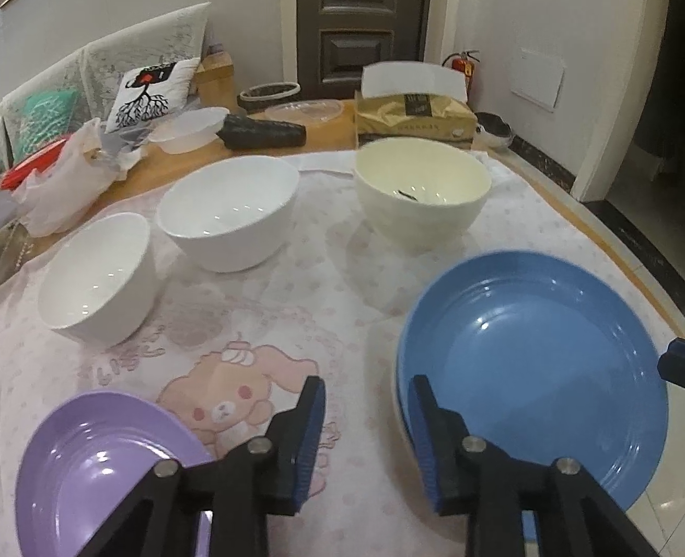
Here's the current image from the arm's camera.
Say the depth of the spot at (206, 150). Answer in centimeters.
44.3 cm
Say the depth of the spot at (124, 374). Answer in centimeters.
19.1 cm
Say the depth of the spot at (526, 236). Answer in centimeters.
29.2 cm
